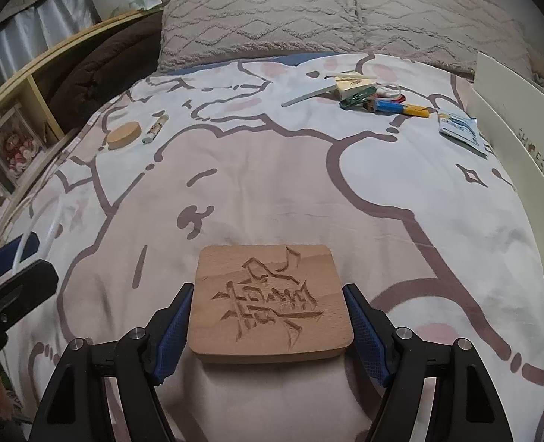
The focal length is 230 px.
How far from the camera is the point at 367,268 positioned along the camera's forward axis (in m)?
0.127

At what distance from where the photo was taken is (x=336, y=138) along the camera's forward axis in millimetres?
211

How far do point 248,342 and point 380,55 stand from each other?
467mm

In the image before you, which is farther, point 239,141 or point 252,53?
point 252,53

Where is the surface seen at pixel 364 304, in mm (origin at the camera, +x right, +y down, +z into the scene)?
(42, 37, 93)

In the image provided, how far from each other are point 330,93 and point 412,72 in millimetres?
185

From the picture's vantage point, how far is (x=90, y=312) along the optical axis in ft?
0.433

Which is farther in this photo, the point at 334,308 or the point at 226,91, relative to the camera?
the point at 226,91

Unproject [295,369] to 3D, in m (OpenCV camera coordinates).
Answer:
(0.012, 0.074, 0.098)

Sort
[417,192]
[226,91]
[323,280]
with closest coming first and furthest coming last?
1. [323,280]
2. [417,192]
3. [226,91]

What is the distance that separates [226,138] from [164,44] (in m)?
0.667

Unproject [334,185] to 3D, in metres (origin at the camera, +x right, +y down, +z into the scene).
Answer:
(0.048, -0.028, 0.173)

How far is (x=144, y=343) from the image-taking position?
0.215ft

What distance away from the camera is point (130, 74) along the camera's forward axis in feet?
1.725

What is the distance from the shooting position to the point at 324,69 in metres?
0.346

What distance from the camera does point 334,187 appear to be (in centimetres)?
17.1

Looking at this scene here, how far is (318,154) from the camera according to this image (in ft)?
0.656

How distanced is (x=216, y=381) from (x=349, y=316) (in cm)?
7.7

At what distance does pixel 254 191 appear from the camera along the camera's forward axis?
0.612 ft

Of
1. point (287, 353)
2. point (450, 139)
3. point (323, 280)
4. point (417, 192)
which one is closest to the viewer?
point (287, 353)

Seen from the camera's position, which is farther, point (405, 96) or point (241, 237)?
point (405, 96)

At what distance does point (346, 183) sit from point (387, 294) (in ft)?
0.299

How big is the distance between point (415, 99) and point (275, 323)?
35.0cm
